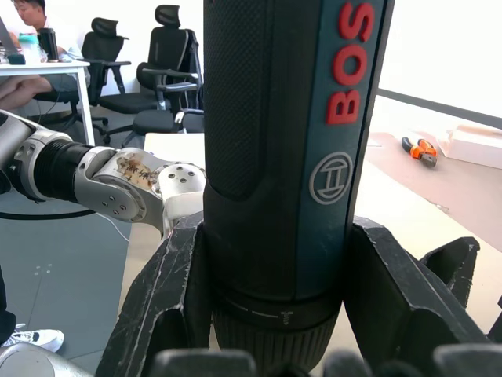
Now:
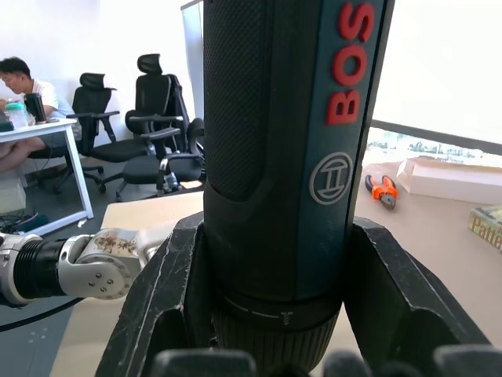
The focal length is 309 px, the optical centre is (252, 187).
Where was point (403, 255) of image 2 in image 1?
on the gripper
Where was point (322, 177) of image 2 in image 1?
on the gripper
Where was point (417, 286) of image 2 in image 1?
on the gripper
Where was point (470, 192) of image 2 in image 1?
out of view
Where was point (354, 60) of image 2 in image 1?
on the gripper
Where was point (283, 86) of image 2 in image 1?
on the gripper
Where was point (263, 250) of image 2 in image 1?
on the gripper
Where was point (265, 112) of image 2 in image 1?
on the gripper
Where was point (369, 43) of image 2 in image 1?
on the gripper
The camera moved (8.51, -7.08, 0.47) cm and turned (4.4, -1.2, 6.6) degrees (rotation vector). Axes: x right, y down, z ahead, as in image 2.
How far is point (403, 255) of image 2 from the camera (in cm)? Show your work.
Same point in image 1: it moves with the camera, so can't triangulate
Estimated depth ≈ 6.6 cm
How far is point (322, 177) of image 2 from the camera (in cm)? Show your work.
Same point in image 1: it moves with the camera, so can't triangulate
Estimated depth ≈ 6.0 cm
